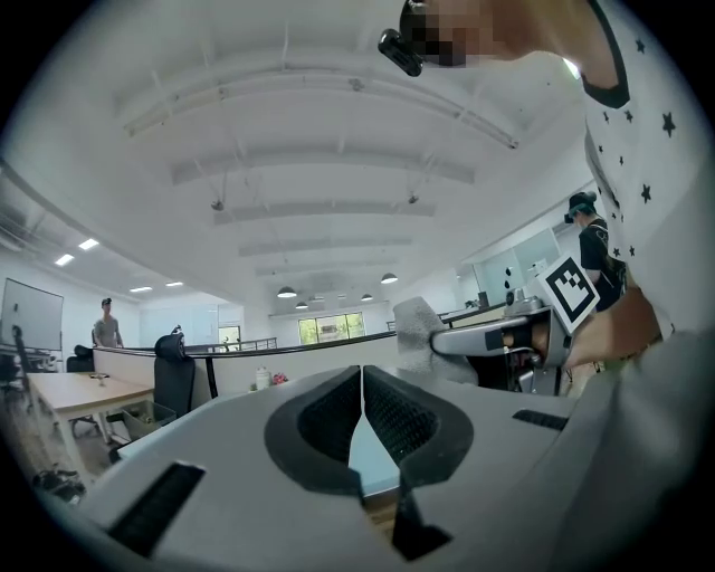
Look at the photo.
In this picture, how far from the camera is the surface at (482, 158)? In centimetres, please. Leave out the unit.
230.3
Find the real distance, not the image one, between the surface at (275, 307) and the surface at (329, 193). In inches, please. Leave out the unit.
194.1
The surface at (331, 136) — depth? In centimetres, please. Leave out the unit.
196.7
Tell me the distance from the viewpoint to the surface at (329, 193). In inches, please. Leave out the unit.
125.8
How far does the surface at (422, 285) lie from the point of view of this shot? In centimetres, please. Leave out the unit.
522.1
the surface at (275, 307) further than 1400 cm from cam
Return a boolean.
false
